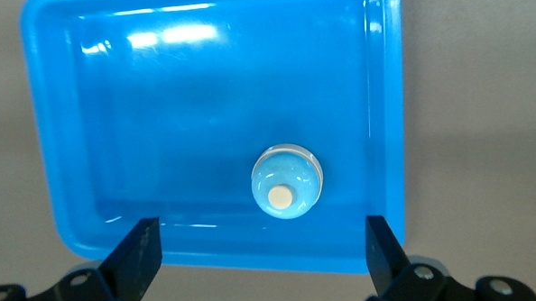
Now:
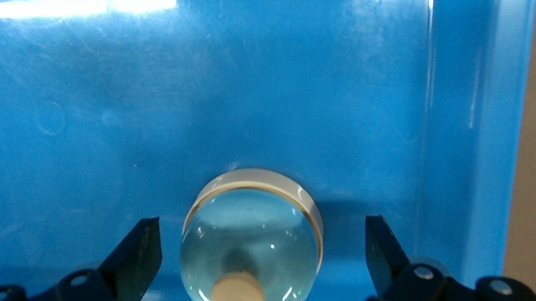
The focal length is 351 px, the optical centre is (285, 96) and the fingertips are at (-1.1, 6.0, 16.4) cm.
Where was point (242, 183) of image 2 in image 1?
[282, 149]
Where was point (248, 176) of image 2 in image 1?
[285, 146]
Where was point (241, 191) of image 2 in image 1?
[281, 152]
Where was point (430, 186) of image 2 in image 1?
[371, 149]
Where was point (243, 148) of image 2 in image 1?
[280, 133]
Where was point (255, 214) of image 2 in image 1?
[288, 162]
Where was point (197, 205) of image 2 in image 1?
[260, 160]
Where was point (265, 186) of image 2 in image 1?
[293, 150]
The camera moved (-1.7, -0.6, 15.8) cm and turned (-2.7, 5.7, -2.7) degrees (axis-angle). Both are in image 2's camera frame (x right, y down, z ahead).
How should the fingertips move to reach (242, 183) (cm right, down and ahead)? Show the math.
Same point in image 1: (282, 149)
Lens distortion: small
Without the rotation = (282, 149) rotated by (2.7, -5.7, 2.7) degrees = (245, 131)
Parallax in y = 131 − 183 = -52 px
Pixels from centre = 131 − 96 = 35 px
Depth = (focal length × move down − pixels from centre × move ahead) ÷ parallax = (351 × (-0.6) − 35 × 15.8) ÷ (-52) = (-210.6 − 553) ÷ (-52) = -763.6 ÷ (-52) = 14.7 cm
Right of the camera = (x − centre x) × depth ÷ focal length = (242 − 285) × 14.7 ÷ 351 = -1.8 cm
Down from the camera = (y − centre y) × depth ÷ focal length = (183 − 96) × 14.7 ÷ 351 = 3.6 cm
Offset = (right, down, depth) − fingertips = (-1.8, 3.6, 14.7) − (-1.1, 6.0, 16.4) = (-0.7, -2.4, -1.7) cm
Between the fingers? no
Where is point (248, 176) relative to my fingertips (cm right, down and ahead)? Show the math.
Same point in image 1: (285, 146)
Lens distortion: small
Without the rotation = (285, 146) rotated by (2.7, -5.7, 2.7) degrees = (248, 129)
Parallax in y = 129 − 176 = -47 px
Pixels from centre = 129 − 96 = 33 px
Depth = (focal length × move down − pixels from centre × move ahead) ÷ parallax = (351 × (-0.6) − 33 × 15.8) ÷ (-47) = (-210.6 − 521.4) ÷ (-47) = -732 ÷ (-47) = 15.6 cm
Right of the camera = (x − centre x) × depth ÷ focal length = (248 − 285) × 15.6 ÷ 351 = -1.6 cm
Down from the camera = (y − centre y) × depth ÷ focal length = (176 − 96) × 15.6 ÷ 351 = 3.6 cm
Offset = (right, down, depth) − fingertips = (-1.6, 3.6, 15.6) − (-1.1, 6.0, 16.4) = (-0.5, -2.4, -0.8) cm
Between the fingers? no
